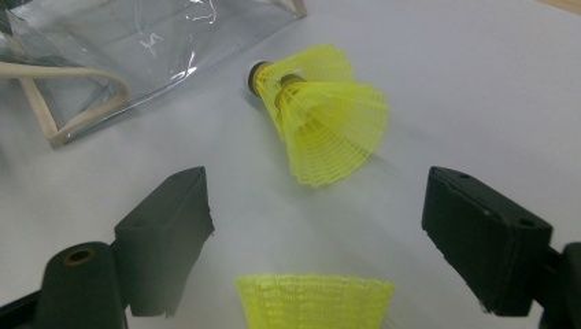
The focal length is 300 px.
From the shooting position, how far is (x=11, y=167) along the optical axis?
8.78 inches

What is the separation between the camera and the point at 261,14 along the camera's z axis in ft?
0.980

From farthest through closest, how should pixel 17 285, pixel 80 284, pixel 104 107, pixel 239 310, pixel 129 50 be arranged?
pixel 129 50 > pixel 104 107 > pixel 17 285 > pixel 239 310 > pixel 80 284

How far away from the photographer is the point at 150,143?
0.221m

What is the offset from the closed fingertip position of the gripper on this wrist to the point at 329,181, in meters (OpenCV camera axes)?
(0.015, 0.004, 0.073)

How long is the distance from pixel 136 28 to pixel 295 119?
0.253 metres

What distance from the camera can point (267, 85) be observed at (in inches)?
7.46

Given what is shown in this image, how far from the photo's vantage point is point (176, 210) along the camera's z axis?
0.238 feet

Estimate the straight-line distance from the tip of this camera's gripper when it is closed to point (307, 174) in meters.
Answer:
0.069

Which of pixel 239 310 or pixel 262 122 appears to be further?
pixel 262 122

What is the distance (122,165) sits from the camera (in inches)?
8.35

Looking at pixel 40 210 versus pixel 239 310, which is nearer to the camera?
pixel 239 310

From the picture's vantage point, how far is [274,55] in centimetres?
26.3

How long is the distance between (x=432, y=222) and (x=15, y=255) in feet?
0.770

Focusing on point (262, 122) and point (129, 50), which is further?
point (129, 50)

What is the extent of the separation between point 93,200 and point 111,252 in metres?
0.164

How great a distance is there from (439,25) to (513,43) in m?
0.059

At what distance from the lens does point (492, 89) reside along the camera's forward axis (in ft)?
0.698

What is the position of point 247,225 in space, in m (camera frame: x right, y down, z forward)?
(-0.025, 0.036, 0.177)

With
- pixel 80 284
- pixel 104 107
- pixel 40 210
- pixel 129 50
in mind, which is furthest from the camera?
pixel 129 50

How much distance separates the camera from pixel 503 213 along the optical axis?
6.9cm

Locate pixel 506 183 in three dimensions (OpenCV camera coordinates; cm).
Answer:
(12.7, 1.1, 17.3)

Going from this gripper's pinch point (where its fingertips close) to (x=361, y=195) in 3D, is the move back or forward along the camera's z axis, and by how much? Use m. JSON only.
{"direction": "forward", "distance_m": 0.067}

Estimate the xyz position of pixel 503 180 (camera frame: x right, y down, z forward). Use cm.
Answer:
(12.6, 1.0, 17.4)

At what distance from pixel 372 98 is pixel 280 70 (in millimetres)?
59

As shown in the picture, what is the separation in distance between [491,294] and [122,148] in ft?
0.765

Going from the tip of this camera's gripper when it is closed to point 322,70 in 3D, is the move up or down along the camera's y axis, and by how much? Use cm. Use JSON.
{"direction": "up", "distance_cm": 6.3}
